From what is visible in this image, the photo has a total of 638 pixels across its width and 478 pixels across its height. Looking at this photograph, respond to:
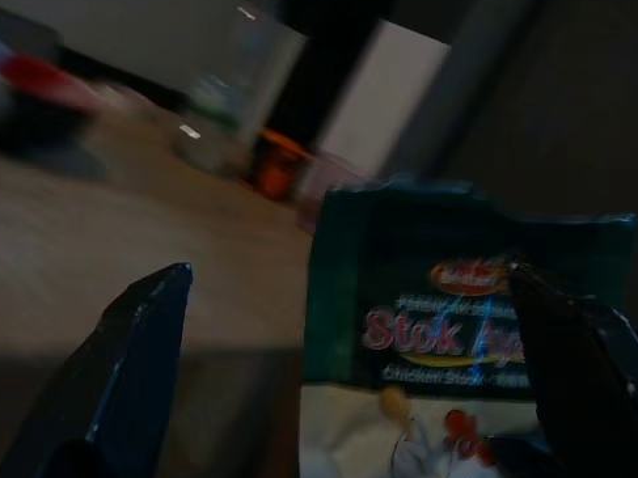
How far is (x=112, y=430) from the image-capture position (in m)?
0.070

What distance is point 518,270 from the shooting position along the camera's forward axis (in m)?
0.109

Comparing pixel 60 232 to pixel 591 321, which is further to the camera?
pixel 60 232

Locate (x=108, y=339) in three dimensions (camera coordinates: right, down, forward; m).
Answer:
(-0.031, 0.015, 0.079)

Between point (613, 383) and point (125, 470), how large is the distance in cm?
6.8

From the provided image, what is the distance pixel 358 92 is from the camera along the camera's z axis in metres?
0.860

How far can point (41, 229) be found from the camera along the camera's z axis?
34.4 centimetres

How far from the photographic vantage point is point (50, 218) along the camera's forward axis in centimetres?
36.5

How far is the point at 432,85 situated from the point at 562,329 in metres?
0.820

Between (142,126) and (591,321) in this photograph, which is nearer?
(591,321)

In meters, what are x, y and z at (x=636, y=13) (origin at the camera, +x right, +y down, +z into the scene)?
(0.497, -0.353, 0.826)

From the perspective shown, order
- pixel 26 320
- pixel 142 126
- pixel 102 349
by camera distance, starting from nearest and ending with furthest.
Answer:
pixel 102 349, pixel 26 320, pixel 142 126

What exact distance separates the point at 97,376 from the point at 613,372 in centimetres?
7.0

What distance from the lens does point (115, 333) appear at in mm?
80

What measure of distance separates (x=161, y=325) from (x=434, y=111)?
0.854m

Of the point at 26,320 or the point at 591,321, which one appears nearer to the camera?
the point at 591,321

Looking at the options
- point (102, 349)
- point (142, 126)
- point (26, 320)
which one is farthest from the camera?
point (142, 126)

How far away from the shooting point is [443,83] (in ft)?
2.832

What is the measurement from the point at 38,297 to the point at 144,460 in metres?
0.236

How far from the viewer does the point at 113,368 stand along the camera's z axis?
0.073 m

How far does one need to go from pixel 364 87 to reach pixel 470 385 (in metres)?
0.764

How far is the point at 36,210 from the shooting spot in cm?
36.3

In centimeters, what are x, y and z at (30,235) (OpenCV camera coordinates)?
(-17.8, -0.3, 33.2)
